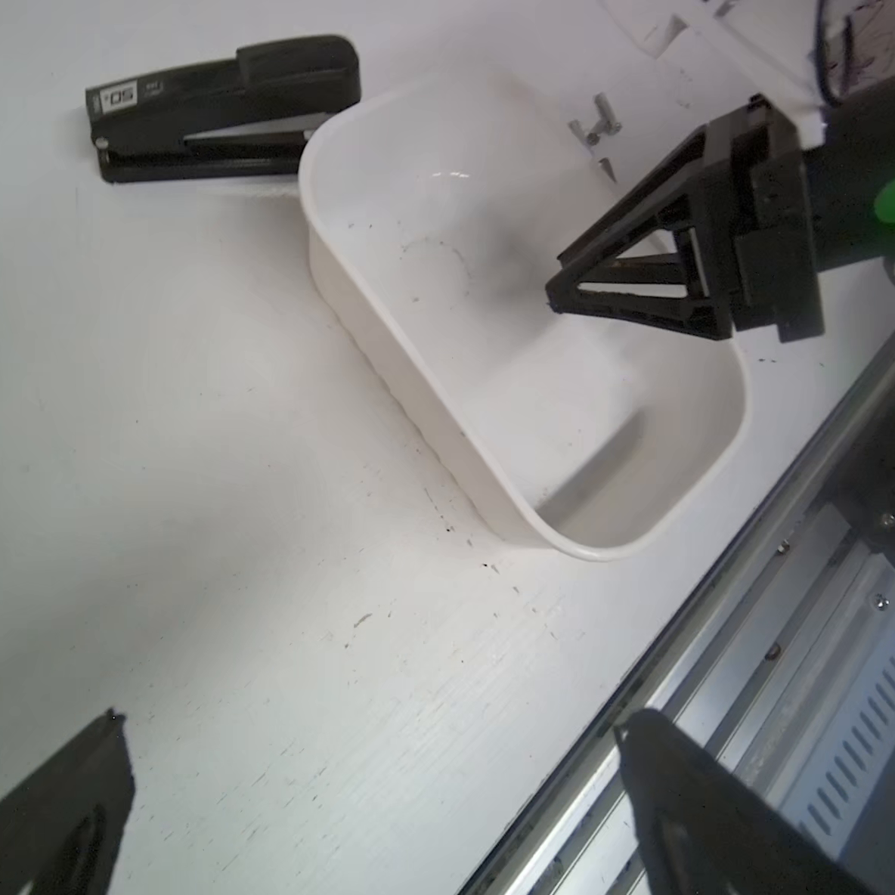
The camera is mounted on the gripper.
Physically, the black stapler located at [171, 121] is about 15cm in length.
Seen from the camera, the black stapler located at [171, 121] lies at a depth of 27cm.
